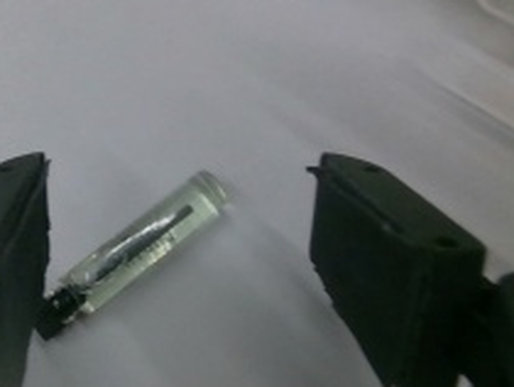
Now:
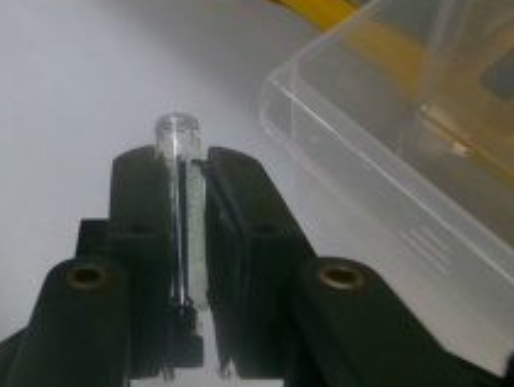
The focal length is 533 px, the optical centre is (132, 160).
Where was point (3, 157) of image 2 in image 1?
out of view
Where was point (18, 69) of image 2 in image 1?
out of view
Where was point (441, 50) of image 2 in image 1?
out of view
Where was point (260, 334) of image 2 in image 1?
on the gripper
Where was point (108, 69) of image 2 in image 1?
out of view
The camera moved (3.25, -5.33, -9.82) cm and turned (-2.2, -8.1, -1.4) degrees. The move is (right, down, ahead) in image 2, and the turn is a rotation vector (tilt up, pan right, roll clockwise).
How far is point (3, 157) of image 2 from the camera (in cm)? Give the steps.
Same point in image 1: out of view, so can't triangulate
Depth ≈ 28.3 cm
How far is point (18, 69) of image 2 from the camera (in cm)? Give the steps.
Same point in image 1: out of view, so can't triangulate
Depth ≈ 31.7 cm
